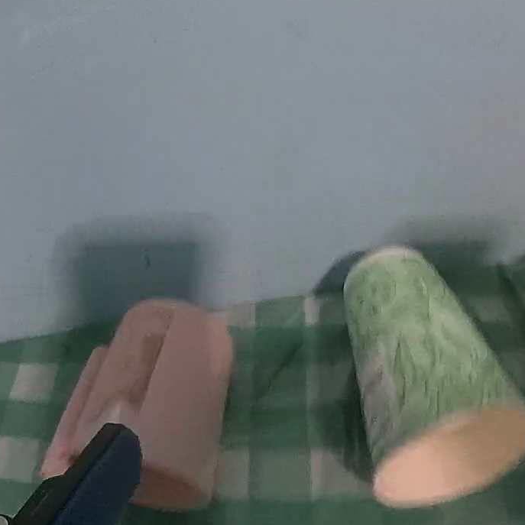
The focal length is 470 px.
Q1. With pixel x growing to the right, is the x of the green cup near (432, 377) minus the x of the pink cup near (160, 401) positive or negative?
A1. positive

Q2. Suppose a gust pushed the pink cup near (160, 401) rightward in the camera's view. Would that bring it nearer to the green cup near (432, 377) side to side?
A2. yes

